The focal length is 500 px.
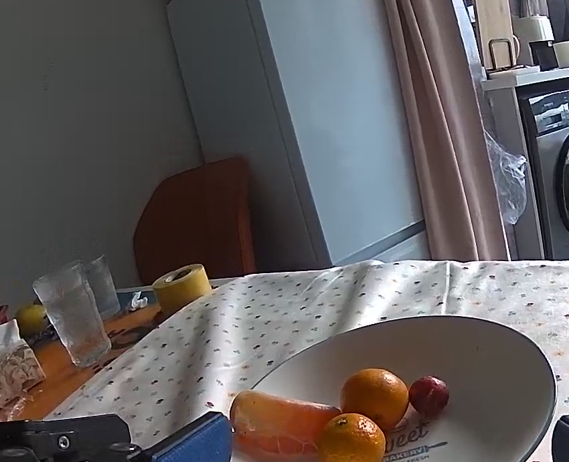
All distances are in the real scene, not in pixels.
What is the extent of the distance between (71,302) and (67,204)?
2.780 ft

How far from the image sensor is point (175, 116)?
1.497 m

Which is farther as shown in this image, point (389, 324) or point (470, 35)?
point (470, 35)

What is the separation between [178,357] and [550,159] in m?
1.506

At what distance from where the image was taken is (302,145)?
1.115 meters

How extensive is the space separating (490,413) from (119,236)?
4.334 ft

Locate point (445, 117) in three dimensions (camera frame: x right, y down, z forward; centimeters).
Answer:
(41.1, -30.7, 124.6)

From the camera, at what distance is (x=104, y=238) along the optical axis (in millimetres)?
1409

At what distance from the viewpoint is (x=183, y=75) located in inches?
58.31

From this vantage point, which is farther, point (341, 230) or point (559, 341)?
point (341, 230)

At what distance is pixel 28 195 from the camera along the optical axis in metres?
1.281

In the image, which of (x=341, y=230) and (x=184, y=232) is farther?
(x=184, y=232)

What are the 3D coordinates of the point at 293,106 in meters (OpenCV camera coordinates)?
(0.013, -0.277, 1.097)

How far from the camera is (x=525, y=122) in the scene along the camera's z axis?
58.44 inches

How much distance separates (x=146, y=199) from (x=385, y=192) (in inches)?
27.96

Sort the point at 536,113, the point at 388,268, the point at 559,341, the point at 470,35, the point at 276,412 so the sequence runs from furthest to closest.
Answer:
the point at 536,113 > the point at 470,35 > the point at 388,268 > the point at 559,341 > the point at 276,412

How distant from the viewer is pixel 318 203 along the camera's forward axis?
114.3 centimetres

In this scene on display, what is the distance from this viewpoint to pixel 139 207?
146.2 centimetres

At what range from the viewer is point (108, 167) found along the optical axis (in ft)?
4.610

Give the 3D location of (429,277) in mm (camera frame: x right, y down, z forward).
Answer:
(158, 50, 530)

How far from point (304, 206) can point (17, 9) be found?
1.055m

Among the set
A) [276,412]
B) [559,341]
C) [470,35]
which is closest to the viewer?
[276,412]

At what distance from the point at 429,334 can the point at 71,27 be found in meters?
1.405
